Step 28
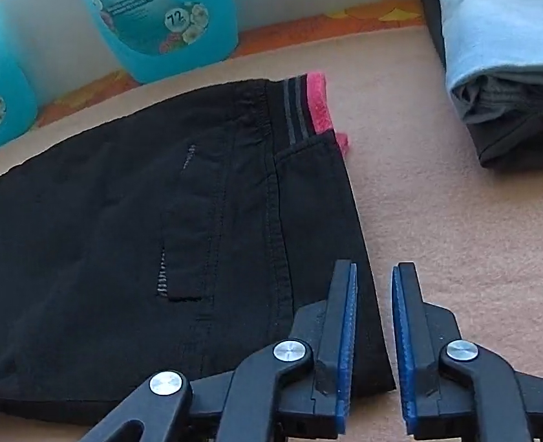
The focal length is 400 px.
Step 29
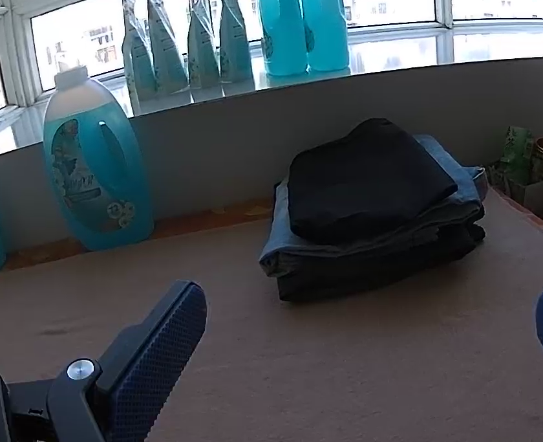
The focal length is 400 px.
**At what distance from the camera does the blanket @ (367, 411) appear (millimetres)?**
approx. 294 millimeters

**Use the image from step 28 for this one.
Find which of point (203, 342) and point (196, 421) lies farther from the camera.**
point (203, 342)

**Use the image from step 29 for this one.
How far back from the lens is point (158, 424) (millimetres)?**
approx. 317 millimeters

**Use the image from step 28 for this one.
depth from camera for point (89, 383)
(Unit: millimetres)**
approx. 195 millimeters

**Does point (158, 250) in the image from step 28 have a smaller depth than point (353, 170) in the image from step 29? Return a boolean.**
true

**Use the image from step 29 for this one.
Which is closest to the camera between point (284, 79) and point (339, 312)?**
point (339, 312)

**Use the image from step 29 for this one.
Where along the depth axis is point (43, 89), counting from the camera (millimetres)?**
approx. 1267 millimeters

